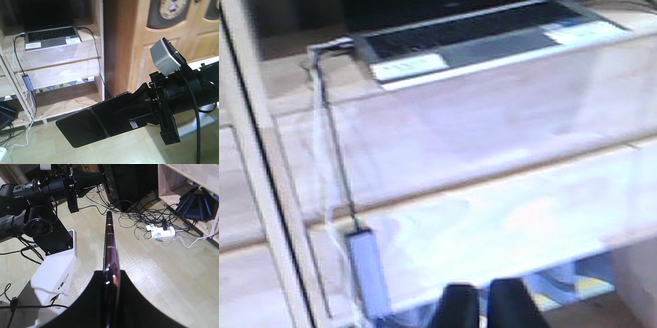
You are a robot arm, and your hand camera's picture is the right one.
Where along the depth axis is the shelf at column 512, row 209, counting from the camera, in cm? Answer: 84.0 cm.
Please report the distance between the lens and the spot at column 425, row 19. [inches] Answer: 35.7 in.
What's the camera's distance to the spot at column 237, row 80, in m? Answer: 0.747 m.
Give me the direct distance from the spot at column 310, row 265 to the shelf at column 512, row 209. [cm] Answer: 26.4 cm.
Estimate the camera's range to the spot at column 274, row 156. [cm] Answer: 79.5 cm.
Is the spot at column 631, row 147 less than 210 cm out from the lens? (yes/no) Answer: Yes.
